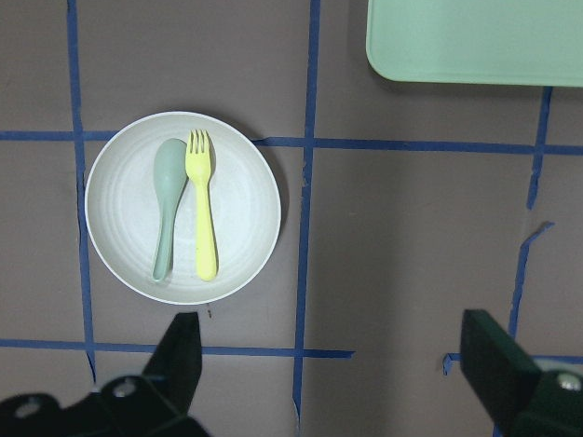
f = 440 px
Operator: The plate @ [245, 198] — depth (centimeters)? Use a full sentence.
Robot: Looking through the camera, the plate @ [245, 198] is about 46.5 cm away.
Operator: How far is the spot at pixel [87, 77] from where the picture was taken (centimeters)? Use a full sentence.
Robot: Along the camera's viewing axis, the spot at pixel [87, 77] is 44.8 cm out.
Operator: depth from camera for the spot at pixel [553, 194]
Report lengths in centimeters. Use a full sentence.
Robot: The image puts the spot at pixel [553, 194] at a depth of 45.8 cm.
